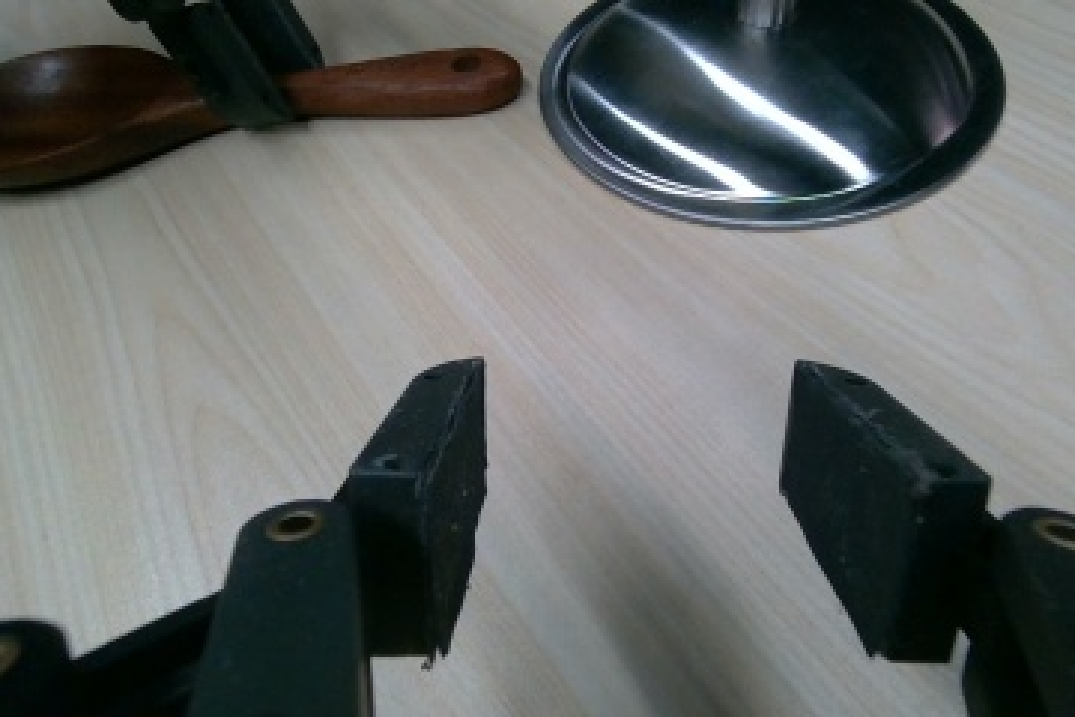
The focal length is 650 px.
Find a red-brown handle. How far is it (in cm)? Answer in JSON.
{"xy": [440, 82], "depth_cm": 21.7}
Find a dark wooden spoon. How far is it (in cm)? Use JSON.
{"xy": [73, 112], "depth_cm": 22.6}
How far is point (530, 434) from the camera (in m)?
0.151
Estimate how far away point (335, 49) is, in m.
0.254
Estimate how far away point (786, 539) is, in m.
0.133
